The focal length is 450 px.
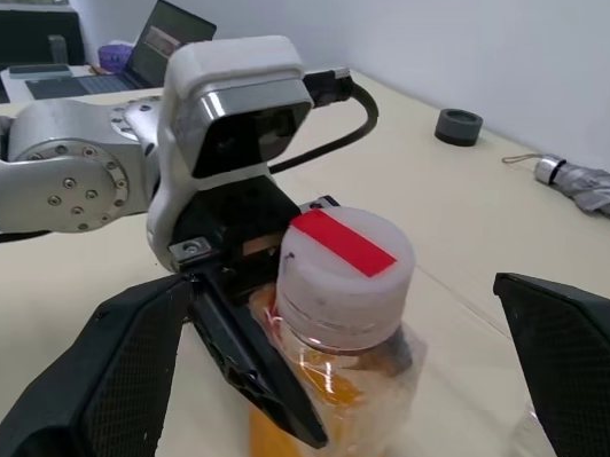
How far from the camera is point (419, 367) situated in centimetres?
15.0

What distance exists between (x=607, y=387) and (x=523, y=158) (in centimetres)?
65.6

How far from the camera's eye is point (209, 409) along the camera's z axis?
262 mm

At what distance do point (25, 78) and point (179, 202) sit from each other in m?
1.06

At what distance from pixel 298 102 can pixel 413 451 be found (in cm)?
20.9

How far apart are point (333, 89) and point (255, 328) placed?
0.10m

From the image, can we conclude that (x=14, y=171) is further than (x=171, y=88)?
Yes

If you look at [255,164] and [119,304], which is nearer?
[119,304]

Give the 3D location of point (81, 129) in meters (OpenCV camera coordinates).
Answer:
(-0.108, -0.048, 0.217)

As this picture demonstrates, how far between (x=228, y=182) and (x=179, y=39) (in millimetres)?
949

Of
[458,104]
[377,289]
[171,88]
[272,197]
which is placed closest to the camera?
[377,289]

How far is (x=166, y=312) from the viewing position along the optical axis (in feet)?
0.28

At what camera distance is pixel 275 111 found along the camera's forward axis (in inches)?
6.17

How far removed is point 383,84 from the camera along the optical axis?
2.903ft

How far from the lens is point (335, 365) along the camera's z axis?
13.4 centimetres

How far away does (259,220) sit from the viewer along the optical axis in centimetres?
18.1

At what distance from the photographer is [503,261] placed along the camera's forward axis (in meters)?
0.43

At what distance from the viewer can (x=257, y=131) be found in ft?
0.54

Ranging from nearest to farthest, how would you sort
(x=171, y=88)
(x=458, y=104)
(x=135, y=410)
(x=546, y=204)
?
1. (x=135, y=410)
2. (x=171, y=88)
3. (x=546, y=204)
4. (x=458, y=104)

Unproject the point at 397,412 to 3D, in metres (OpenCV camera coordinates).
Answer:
(0.031, 0.062, 0.148)

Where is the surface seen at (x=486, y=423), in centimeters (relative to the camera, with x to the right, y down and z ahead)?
(11.4, 12.3, 27.8)

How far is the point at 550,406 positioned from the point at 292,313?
0.239 ft

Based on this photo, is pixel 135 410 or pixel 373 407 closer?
pixel 135 410
